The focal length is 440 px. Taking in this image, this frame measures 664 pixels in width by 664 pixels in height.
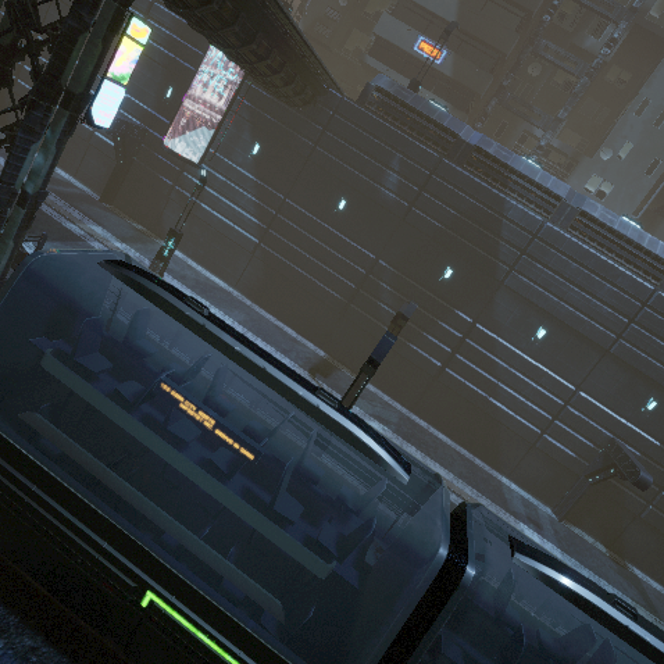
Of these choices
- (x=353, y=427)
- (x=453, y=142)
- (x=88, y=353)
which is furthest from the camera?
(x=453, y=142)

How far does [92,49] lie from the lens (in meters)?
11.3

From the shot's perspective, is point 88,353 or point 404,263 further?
point 404,263

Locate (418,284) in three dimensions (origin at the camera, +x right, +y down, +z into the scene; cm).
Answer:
(464, -260, 2299)

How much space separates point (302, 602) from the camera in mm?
8878

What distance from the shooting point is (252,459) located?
680 cm

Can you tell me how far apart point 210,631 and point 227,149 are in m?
22.7

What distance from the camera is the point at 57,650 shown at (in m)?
8.74

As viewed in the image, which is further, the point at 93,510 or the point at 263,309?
the point at 263,309

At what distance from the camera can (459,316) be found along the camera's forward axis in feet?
73.3

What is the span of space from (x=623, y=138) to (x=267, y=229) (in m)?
26.0

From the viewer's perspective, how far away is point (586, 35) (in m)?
28.5

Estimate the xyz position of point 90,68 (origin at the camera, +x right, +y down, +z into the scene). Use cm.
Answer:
(-624, -689, 1153)

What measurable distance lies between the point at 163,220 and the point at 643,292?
25622mm

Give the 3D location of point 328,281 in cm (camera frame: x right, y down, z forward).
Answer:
(-11, -282, 2385)

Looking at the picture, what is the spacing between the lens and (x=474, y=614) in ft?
26.5

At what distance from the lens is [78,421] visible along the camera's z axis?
9.43m

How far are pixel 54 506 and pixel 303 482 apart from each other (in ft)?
13.0

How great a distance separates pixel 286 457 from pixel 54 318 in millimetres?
7863

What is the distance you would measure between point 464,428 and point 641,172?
904 inches

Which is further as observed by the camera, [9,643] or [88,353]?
[9,643]

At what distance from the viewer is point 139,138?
81.6 ft

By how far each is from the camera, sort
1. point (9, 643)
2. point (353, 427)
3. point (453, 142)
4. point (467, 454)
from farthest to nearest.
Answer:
point (467, 454) → point (453, 142) → point (9, 643) → point (353, 427)
